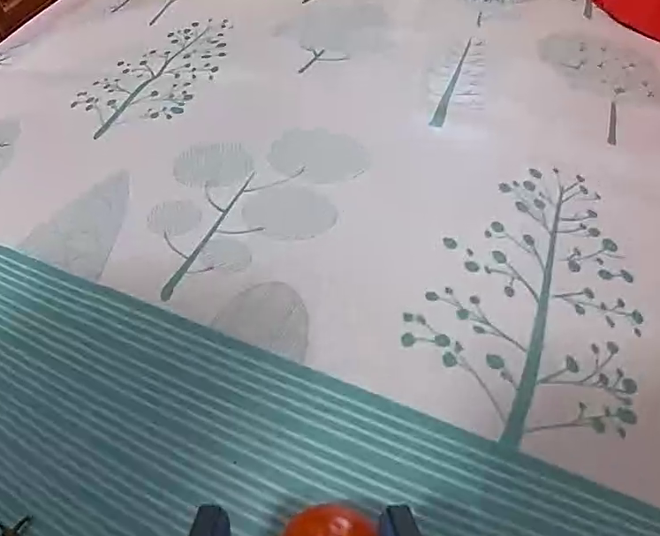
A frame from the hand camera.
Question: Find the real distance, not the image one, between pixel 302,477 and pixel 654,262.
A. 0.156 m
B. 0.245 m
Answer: A. 0.156 m

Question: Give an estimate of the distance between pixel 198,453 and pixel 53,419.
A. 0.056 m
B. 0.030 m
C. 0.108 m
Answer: A. 0.056 m

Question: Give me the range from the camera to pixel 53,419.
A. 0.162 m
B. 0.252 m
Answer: A. 0.162 m

